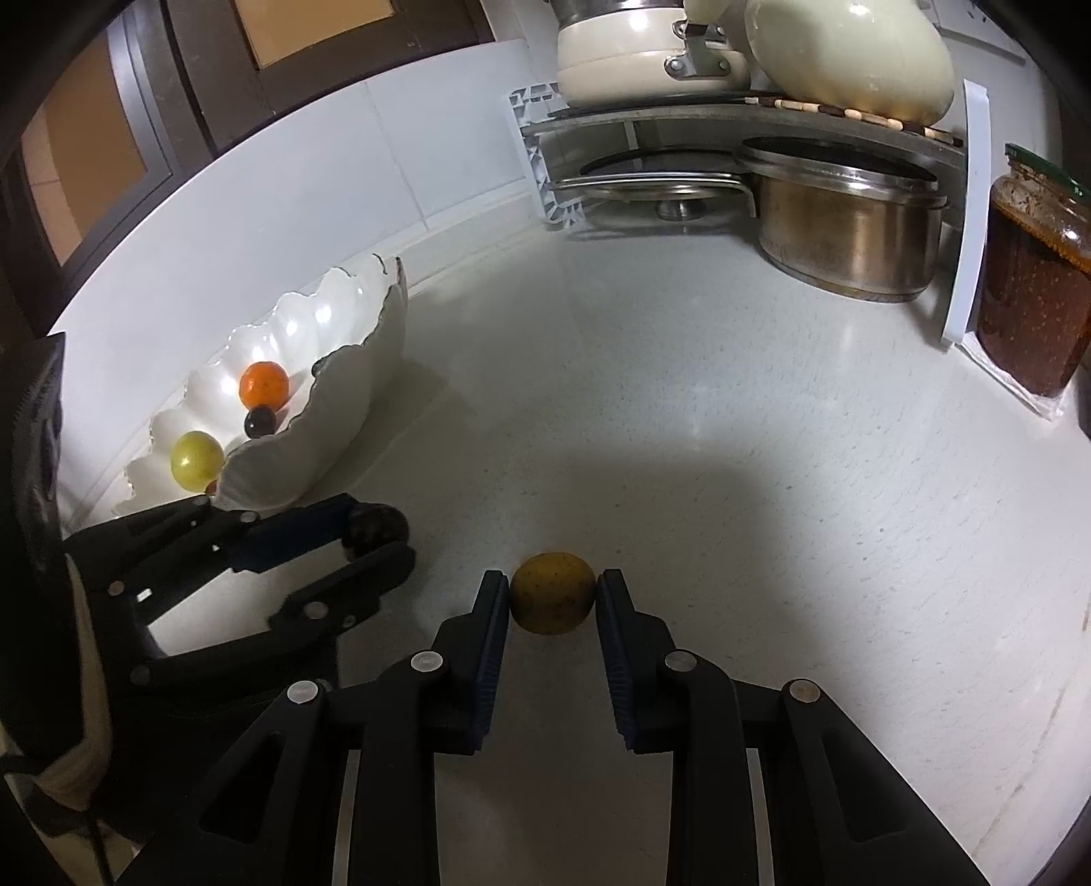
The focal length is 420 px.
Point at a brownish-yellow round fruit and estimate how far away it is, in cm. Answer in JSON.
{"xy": [551, 595], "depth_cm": 11.7}
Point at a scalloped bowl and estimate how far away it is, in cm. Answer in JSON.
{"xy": [354, 321], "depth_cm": 30.7}
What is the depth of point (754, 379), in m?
0.191
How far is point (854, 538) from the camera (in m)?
0.126
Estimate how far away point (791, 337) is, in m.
0.204
